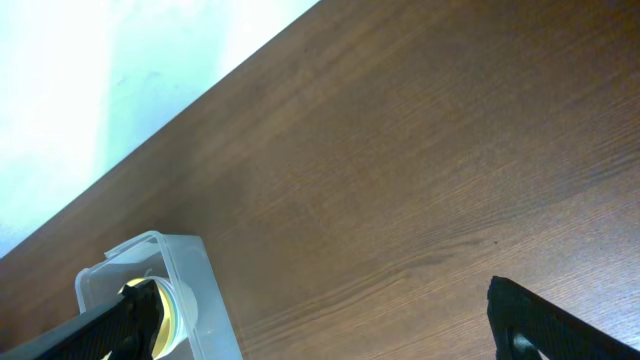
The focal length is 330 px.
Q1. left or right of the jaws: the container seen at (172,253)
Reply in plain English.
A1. Going by the photo, left.

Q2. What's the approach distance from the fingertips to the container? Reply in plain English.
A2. 289 millimetres from the fingertips.

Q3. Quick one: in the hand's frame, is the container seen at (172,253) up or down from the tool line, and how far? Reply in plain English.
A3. Go 207 millimetres down.

